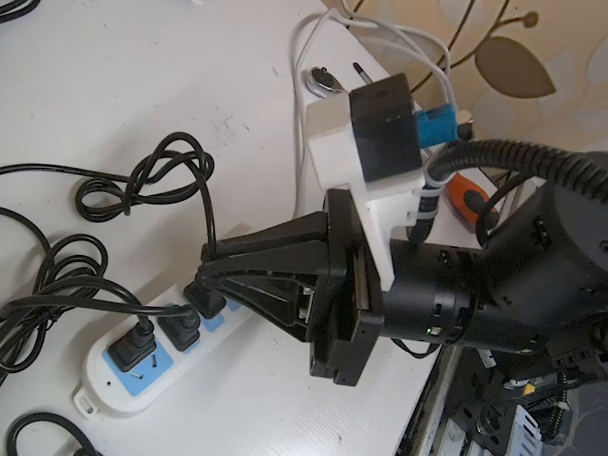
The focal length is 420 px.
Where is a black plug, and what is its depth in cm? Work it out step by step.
Position in the image: (132, 347)
Opposite edges: (114, 363), (153, 329)
Size in pixels = √((153 - 114)² + (363 - 329)²) = 52 px
Physical size ≈ 3.2 cm
Depth = focal length × physical size / size in pixels = 420 × 3.2 / 52 = 25.8 cm
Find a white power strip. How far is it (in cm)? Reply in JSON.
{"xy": [116, 391], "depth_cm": 26.7}
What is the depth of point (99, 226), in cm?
31.9
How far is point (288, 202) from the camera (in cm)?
40.8
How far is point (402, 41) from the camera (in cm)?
58.7
